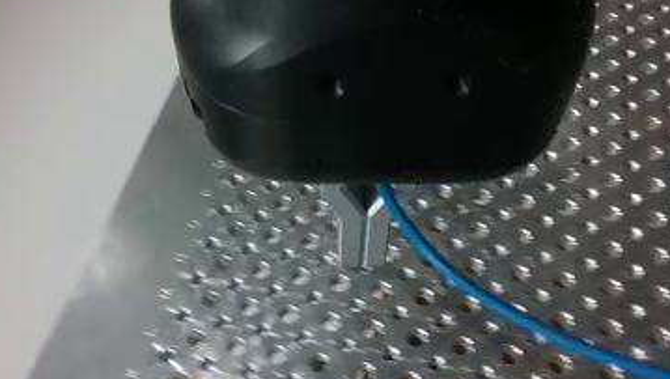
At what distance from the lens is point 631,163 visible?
29.4 centimetres

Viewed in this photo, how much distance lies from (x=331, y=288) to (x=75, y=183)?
6.41 inches

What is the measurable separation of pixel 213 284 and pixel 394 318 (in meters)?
0.090

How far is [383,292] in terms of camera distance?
0.891 feet

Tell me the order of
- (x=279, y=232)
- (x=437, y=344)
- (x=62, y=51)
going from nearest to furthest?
(x=437, y=344)
(x=279, y=232)
(x=62, y=51)

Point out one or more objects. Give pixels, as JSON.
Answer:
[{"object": "blue cable", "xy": [478, 290]}]

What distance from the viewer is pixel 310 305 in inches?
10.54

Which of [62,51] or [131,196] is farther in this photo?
[62,51]

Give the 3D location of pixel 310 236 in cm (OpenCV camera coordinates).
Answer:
(-1.2, 2.4, 28.7)

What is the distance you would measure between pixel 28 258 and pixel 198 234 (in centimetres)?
9.2

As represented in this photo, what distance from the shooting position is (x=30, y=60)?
0.383m

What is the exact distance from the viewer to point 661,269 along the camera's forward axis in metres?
0.263

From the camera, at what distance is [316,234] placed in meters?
0.288

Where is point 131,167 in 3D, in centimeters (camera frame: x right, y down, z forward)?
(-11.7, -1.3, 32.4)

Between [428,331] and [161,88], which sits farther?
[161,88]

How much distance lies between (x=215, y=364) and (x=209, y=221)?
0.077 m

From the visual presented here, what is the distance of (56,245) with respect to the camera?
299mm

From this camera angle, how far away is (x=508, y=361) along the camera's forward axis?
24.7cm
